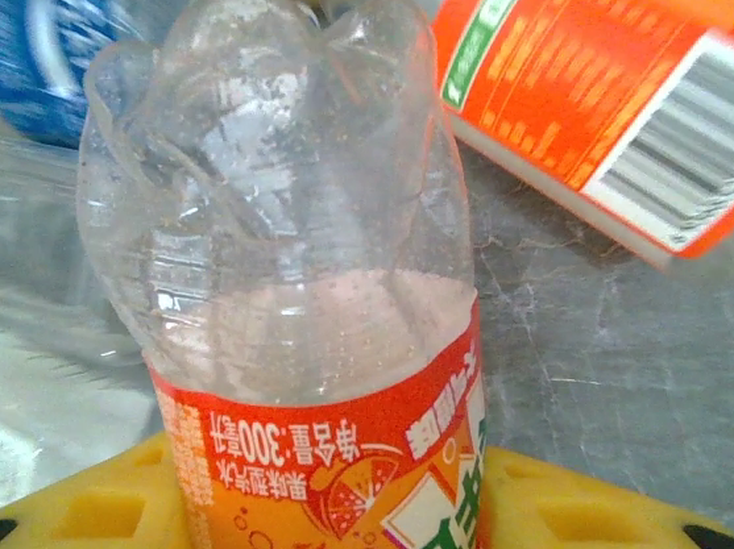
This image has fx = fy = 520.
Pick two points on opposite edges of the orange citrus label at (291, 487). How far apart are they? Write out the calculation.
Actual span ≈ 4.2 cm
Edge pixels: (187, 509), (482, 447)
Apparent span = √((482 − 187)² + (509 − 447)²) = 301 px
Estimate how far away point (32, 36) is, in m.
0.13
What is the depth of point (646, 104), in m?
0.10
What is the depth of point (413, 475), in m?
0.06
